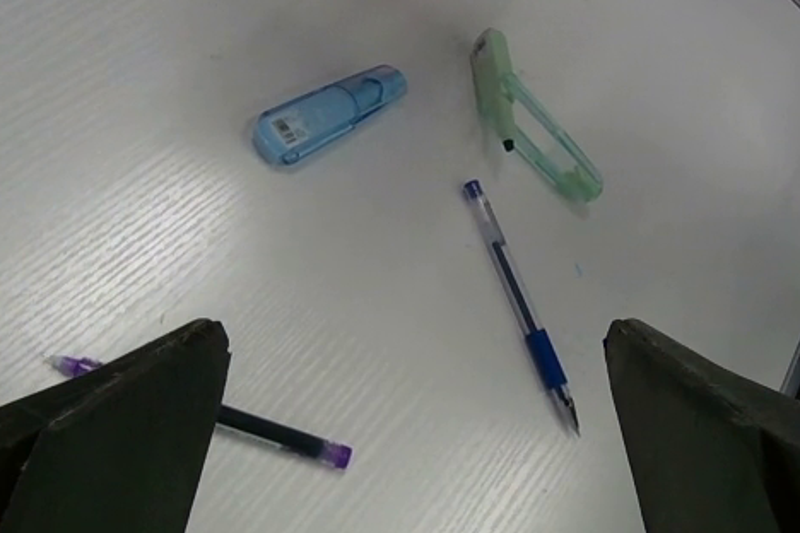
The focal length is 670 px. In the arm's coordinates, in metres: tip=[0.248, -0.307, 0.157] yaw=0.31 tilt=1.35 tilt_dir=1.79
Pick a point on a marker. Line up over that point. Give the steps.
Marker: pixel (311, 446)
Spot straight below the gripper: (294, 439)
Gap right in the picture ≈ 0.008 m
Gap up in the picture ≈ -0.002 m
Picture right, in the arm's axes = (cos(yaw), sin(yaw)) = (cos(0.31), sin(0.31)) = (0.952, 0.305)
Picture up, in the arm's axes = (-sin(yaw), cos(yaw)) = (-0.305, 0.952)
Move = gap right × picture right + gap up × picture up = 0.008 × (0.952, 0.305) + (-0.002) × (-0.305, 0.952) = (0.008, 0.001) m
New position = tip + move = (0.248, -0.307) + (0.008, 0.001) = (0.256, -0.306) m
Length of the move = √(0.008² + 0.001²) = 0.008 m
Lined up to begin with (within 0.02 m)? 0.008 < 0.02, so yes
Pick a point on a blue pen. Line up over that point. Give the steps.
Blue pen: pixel (541, 347)
Spot straight below the gripper: (294, 439)
Gap right in the picture ≈ 0.117 m
Gap up in the picture ≈ 0.052 m
Picture right, in the arm's axes = (cos(yaw), sin(yaw)) = (cos(0.31), sin(0.31)) = (0.952, 0.305)
Picture up, in the arm's axes = (-sin(yaw), cos(yaw)) = (-0.305, 0.952)
Move = gap right × picture right + gap up × picture up = 0.117 × (0.952, 0.305) + 0.052 × (-0.305, 0.952) = (0.096, 0.085) m
New position = tip + move = (0.248, -0.307) + (0.096, 0.085) = (0.344, -0.222) m
Length of the move = √(0.096² + 0.085²) = 0.128 m
Lined up to begin with (within 0.02 m)? 0.128 ≥ 0.02, so no
